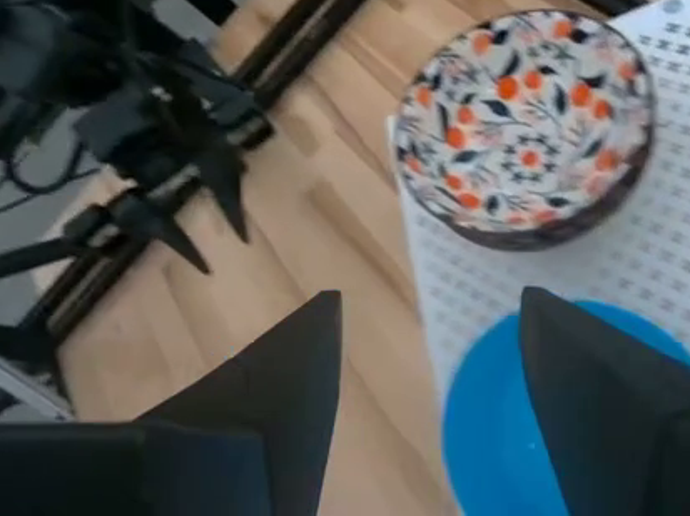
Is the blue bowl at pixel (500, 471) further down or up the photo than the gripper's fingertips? down
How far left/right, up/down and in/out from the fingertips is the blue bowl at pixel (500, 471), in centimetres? 4.3 cm right, 13.9 cm down, 9.4 cm forward
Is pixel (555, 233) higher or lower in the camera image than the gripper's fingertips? higher
